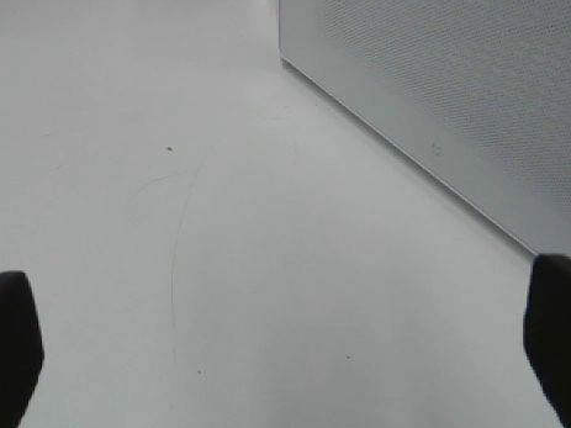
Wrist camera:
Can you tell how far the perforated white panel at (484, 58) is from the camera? Looks like 0.352 m.
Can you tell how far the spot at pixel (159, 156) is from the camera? Looks like 0.474 m.
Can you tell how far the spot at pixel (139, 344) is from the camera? Looks like 0.384 m.
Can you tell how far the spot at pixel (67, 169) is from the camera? Looks like 0.467 m.
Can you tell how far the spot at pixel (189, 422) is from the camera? Looks like 0.356 m.
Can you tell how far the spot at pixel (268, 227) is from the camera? Looks like 0.434 m.
